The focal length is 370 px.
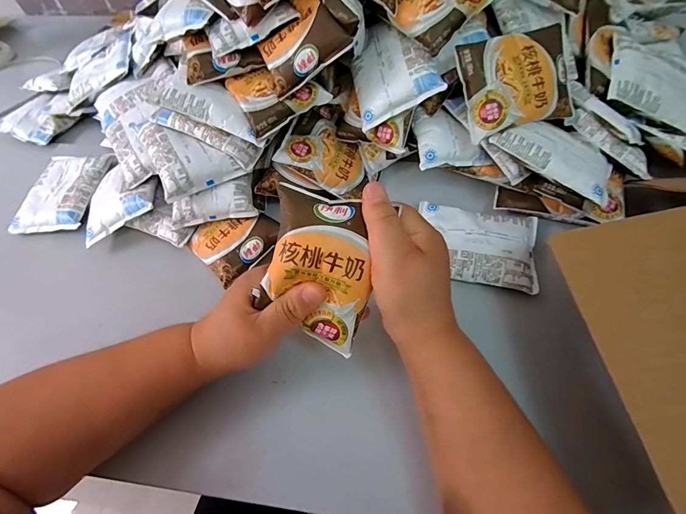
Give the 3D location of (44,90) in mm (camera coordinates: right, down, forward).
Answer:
(-482, -268, 590)

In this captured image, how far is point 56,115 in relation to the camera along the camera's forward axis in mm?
559

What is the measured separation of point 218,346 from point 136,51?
0.47 m

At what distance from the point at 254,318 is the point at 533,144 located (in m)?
0.33

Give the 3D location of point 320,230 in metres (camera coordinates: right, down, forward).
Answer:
(-0.016, -0.019, 0.260)

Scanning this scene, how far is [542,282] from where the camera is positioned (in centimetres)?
37.4

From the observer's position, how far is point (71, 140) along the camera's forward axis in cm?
57.5

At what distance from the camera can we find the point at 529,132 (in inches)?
15.31

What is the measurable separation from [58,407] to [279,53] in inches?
14.36

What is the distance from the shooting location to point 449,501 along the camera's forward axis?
0.829ft

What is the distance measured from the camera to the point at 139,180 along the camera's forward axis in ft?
1.42

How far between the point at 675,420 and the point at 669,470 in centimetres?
3.2

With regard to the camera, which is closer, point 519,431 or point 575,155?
point 519,431

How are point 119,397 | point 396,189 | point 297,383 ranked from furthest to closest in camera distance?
1. point 396,189
2. point 297,383
3. point 119,397

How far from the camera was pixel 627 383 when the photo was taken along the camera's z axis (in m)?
0.25

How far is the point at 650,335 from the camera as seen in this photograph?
0.26 meters

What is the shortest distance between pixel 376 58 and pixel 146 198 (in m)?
0.30

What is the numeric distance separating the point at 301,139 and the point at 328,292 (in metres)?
0.23

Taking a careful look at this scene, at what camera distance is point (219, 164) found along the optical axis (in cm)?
40.4

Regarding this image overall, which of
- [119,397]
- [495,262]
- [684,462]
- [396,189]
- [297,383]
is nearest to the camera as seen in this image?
[684,462]

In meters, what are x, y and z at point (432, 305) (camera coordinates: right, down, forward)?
(0.062, 0.034, 0.255)

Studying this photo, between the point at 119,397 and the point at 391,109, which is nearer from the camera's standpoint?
the point at 119,397
